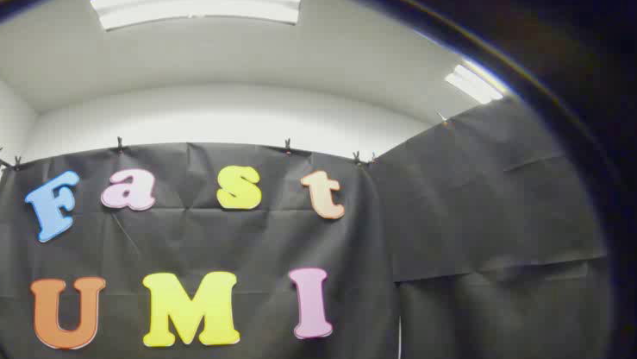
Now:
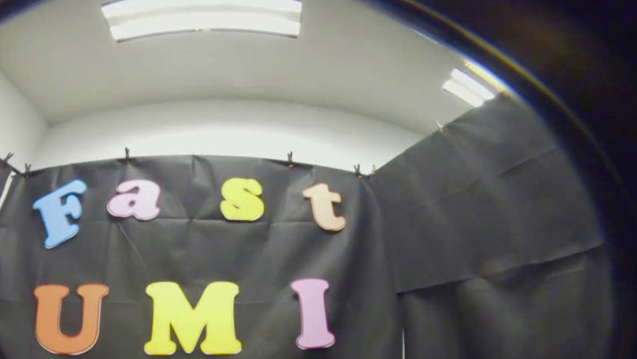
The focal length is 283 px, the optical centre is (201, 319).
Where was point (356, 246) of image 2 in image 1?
[355, 234]
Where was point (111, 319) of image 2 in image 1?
[109, 312]
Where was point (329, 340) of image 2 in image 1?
[327, 330]
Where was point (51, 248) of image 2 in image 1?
[45, 241]
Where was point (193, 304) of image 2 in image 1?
[191, 295]
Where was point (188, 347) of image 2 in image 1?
[187, 338]
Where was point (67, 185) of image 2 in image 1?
[59, 176]
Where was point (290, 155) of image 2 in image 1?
[287, 142]
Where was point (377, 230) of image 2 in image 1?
[376, 219]
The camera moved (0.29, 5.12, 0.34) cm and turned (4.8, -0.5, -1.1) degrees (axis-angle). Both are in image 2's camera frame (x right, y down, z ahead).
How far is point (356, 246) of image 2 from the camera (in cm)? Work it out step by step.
Match in image 1: (355, 234)
Lens distortion: too large to triangulate
Estimated depth ≈ 106.8 cm
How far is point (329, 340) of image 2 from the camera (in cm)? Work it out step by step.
Match in image 1: (327, 330)
Lens distortion: too large to triangulate
Estimated depth ≈ 100.2 cm
